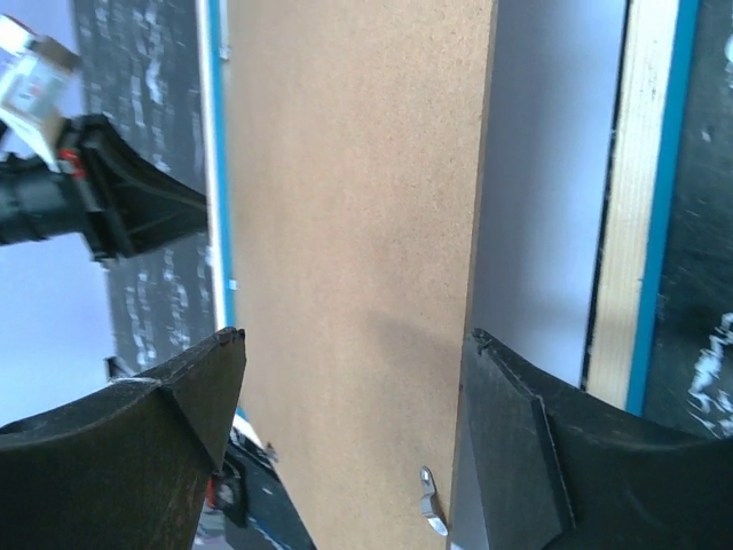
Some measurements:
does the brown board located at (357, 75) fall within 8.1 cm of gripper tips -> No
